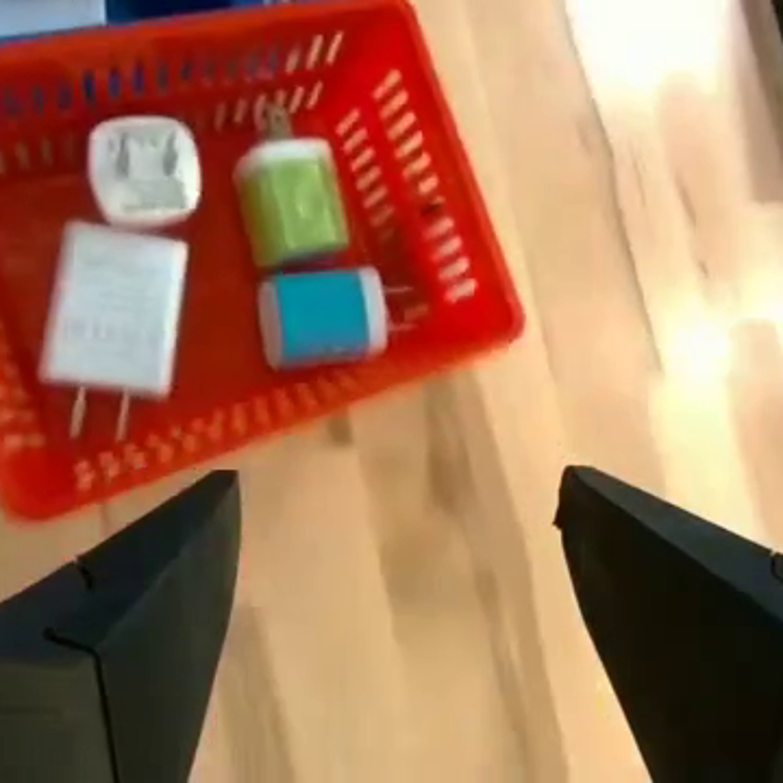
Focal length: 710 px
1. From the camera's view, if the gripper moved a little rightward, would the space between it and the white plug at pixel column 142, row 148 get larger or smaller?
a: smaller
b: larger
b
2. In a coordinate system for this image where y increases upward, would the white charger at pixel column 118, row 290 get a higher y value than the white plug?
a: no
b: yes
a
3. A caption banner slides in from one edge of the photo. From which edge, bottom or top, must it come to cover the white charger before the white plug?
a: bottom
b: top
a
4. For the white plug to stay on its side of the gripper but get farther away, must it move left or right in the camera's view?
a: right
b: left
b
